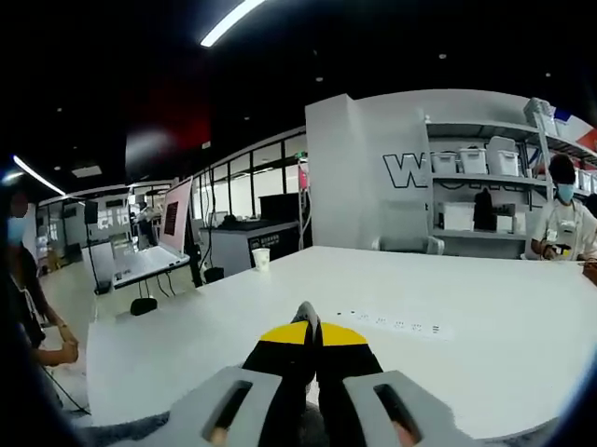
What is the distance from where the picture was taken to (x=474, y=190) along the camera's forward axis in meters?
1.762

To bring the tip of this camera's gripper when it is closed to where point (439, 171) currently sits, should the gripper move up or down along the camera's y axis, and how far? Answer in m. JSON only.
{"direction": "up", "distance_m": 0.696}

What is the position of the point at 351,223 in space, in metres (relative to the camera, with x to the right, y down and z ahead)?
(0.550, -0.125, 2.599)

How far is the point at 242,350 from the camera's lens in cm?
31.1

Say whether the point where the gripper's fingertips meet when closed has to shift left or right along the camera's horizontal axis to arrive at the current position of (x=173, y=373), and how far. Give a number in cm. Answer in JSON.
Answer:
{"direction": "left", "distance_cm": 25.0}

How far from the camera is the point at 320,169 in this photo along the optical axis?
269.6 centimetres

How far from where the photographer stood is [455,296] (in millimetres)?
418

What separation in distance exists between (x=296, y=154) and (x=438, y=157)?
8.659 ft

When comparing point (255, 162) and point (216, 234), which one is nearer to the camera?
point (216, 234)

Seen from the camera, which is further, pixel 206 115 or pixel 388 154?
pixel 388 154

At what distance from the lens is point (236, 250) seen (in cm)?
229.4

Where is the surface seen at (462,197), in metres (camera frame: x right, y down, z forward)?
(1.883, -0.439, 1.875)

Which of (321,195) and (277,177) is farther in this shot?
(277,177)

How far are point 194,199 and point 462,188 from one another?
6543 millimetres

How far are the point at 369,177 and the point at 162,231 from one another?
2472 millimetres

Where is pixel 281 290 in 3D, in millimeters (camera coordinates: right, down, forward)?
(-90, 177, 592)

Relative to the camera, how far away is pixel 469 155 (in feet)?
4.244

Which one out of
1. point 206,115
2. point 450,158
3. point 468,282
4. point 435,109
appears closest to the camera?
point 206,115

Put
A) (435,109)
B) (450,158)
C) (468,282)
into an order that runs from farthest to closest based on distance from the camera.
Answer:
(435,109), (450,158), (468,282)

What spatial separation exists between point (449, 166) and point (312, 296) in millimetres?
1976

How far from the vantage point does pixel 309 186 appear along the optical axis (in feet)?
9.297

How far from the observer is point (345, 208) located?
260.2cm

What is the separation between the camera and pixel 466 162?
1.341 m

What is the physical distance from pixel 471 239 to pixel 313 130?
263.2cm

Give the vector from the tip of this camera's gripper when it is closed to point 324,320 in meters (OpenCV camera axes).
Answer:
(0.021, 0.144, 0.288)

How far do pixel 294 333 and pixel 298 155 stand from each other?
380.7cm

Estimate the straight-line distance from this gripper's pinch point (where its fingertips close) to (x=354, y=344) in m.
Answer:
0.049
